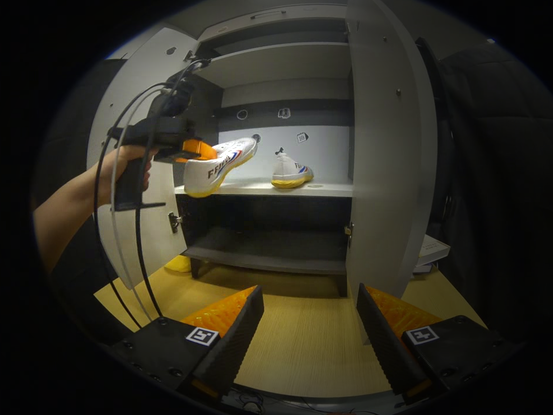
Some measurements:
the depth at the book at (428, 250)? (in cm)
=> 45.8
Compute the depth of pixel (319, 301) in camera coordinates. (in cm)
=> 41.8
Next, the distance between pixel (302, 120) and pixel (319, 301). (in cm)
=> 64.4
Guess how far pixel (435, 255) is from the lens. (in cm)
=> 44.7
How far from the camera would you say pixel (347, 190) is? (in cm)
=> 35.9
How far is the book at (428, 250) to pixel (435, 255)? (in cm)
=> 4.0
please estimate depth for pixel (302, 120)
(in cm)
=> 58.6
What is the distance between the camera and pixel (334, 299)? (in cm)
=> 41.7
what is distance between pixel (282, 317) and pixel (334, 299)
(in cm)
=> 14.7
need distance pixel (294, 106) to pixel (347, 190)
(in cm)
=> 44.1
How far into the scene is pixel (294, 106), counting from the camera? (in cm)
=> 57.6
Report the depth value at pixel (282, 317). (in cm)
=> 37.2
